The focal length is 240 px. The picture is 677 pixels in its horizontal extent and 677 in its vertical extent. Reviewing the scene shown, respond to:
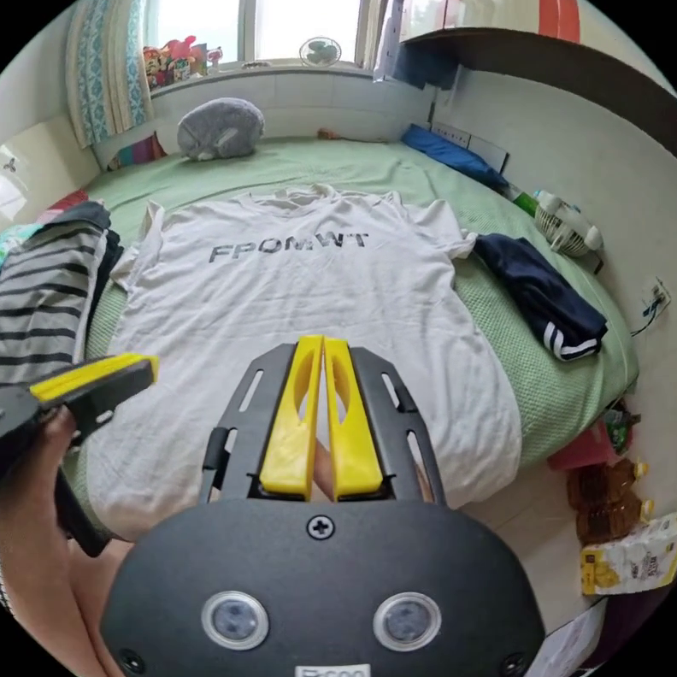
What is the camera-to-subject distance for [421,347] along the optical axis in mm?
282

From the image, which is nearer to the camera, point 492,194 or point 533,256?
point 533,256

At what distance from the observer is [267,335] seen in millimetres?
284

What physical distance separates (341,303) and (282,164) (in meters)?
0.755

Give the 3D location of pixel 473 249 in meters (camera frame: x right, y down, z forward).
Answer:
(0.261, -0.173, 0.403)

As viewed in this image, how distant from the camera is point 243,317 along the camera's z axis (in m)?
0.297

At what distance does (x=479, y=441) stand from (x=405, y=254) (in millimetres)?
304

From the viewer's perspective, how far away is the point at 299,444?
67mm

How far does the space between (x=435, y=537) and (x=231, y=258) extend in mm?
419

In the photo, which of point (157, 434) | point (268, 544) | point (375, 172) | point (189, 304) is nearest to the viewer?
point (268, 544)

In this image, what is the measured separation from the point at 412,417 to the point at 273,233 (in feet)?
1.377

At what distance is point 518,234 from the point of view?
51.4 centimetres

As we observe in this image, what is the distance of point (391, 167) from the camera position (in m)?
0.749

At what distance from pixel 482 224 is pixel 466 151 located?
721mm

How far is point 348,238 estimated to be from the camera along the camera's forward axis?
40.0 cm

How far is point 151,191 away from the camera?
0.602 m

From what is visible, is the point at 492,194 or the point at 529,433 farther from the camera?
the point at 492,194

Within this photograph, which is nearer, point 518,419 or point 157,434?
point 157,434

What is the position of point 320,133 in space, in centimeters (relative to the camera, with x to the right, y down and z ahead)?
(-9.1, -118.3, 109.1)

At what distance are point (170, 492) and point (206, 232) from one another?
447mm

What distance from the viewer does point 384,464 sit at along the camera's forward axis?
63 mm

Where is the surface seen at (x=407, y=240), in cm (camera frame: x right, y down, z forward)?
(12.7, -18.0, 41.2)

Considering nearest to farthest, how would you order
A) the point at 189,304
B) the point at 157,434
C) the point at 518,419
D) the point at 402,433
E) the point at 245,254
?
the point at 402,433 → the point at 157,434 → the point at 518,419 → the point at 189,304 → the point at 245,254
